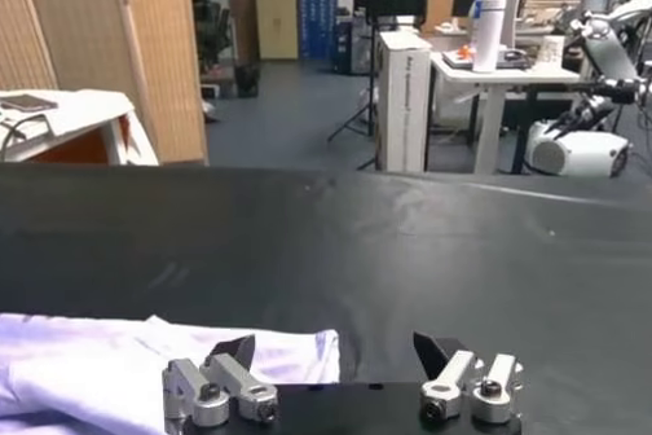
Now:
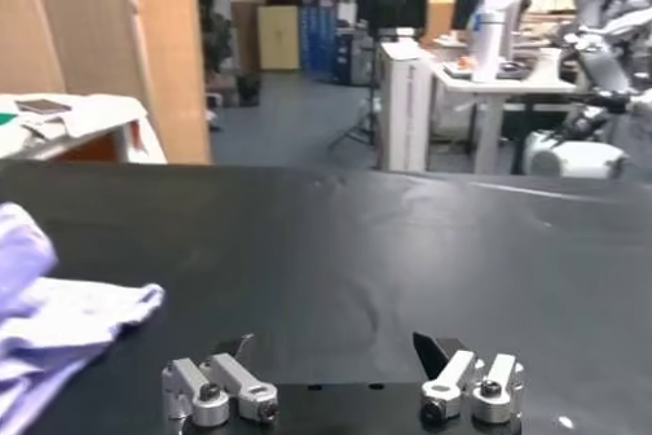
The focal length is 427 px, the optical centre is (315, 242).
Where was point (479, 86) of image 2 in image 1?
[479, 76]
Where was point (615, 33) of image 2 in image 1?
[621, 18]
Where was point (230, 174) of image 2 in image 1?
[214, 176]
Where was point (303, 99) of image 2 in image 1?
[302, 89]
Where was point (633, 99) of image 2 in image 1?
[641, 88]
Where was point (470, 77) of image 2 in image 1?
[470, 66]
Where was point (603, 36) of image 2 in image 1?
[609, 22]
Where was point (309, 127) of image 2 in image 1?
[308, 118]
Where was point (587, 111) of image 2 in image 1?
[593, 101]
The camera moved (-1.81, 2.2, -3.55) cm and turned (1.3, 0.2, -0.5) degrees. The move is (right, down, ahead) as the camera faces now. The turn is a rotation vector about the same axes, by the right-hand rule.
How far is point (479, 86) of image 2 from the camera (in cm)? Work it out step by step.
Match in image 1: (479, 76)
Lens distortion: small
With the camera's turn undone = (479, 76) rotated by (-1.3, -0.2, 0.5) degrees = (477, 89)
Shift in y = 89 − 86 = 3 px, too small to triangulate
Depth by eye ≈ 124.5 cm
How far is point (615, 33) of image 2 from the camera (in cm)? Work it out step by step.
Match in image 1: (621, 18)
Lens distortion: small
With the camera's turn undone = (621, 18) rotated by (-1.3, -0.2, 0.5) degrees = (617, 33)
Shift in x = 617 − 615 = 2 px, too small to triangulate
Depth by eye ≈ 210.6 cm
